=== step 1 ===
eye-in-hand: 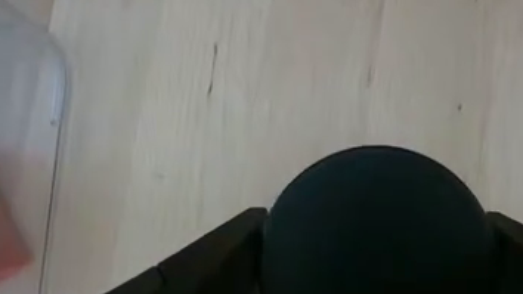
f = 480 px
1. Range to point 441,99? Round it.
About 18 cm.
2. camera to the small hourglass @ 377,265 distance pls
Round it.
About 9 cm.
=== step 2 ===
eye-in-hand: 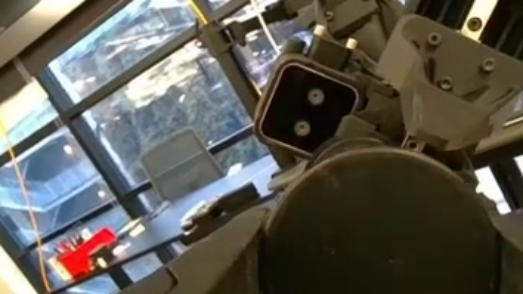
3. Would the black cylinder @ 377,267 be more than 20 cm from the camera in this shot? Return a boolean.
False
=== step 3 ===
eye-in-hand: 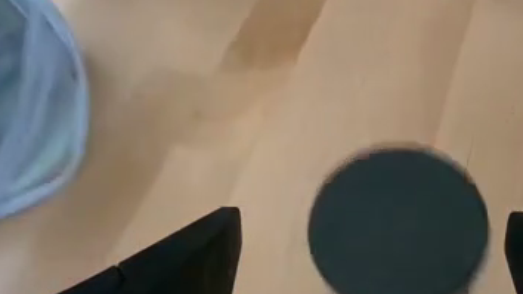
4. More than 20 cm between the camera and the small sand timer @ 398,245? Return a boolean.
False
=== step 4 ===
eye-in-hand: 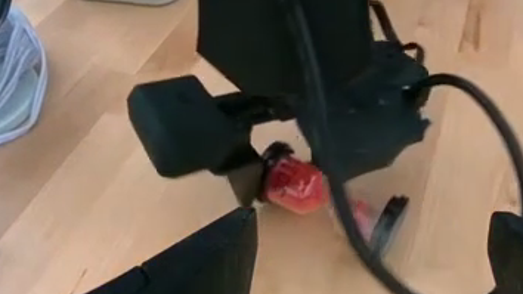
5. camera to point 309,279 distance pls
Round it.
About 32 cm.
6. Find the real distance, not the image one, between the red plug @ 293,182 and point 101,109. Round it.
About 23 cm.
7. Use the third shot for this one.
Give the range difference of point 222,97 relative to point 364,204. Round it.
About 17 cm.
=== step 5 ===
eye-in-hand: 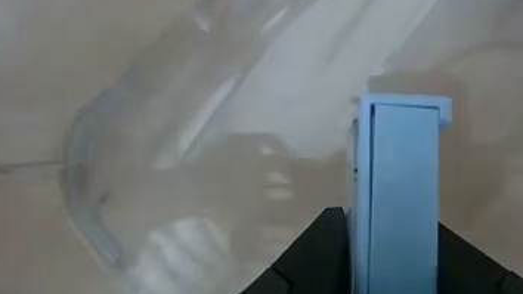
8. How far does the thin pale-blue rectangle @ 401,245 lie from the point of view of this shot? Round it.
About 7 cm.
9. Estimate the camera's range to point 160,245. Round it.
About 15 cm.
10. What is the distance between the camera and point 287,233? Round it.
About 14 cm.
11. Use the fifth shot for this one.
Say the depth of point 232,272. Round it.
About 14 cm.
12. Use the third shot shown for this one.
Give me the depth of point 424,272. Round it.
About 11 cm.
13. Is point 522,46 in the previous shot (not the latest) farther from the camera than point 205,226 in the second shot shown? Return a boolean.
False
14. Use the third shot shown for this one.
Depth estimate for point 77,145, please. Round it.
About 29 cm.
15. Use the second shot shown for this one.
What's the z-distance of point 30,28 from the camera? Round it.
About 373 cm.
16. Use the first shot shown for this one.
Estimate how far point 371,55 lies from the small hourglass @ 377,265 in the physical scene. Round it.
About 12 cm.
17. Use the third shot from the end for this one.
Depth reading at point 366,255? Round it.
About 12 cm.
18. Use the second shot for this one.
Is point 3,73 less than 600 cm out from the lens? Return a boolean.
True
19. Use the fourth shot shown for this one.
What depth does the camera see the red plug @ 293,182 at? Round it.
About 28 cm.
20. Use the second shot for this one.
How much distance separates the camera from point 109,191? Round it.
About 422 cm.
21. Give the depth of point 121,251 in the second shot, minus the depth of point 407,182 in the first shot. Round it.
246 cm.
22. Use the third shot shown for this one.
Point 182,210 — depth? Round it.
About 26 cm.
